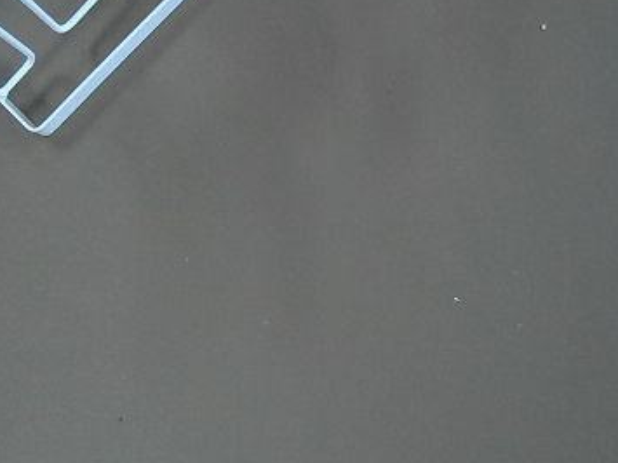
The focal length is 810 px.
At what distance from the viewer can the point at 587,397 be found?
364 millimetres

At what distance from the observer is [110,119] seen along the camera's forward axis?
0.374 m

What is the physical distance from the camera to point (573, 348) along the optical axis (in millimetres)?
365

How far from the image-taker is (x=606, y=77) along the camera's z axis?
1.204ft

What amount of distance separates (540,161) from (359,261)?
9.4 centimetres

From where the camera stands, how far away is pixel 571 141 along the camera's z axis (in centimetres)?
36.7

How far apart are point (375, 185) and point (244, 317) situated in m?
0.085

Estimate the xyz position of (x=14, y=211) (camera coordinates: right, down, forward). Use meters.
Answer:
(-0.137, -0.009, 0.375)

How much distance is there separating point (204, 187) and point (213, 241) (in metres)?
0.025

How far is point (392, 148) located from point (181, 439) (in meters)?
0.163

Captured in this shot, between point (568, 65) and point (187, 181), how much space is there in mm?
182

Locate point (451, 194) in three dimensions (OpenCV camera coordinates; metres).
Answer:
(0.065, -0.017, 0.368)

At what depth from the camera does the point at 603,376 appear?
364 mm

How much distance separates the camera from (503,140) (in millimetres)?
368

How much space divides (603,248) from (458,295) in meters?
0.068

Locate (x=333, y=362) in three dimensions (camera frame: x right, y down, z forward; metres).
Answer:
(0.011, 0.059, 0.368)

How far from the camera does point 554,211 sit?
0.366 meters

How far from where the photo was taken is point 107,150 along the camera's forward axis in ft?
1.226
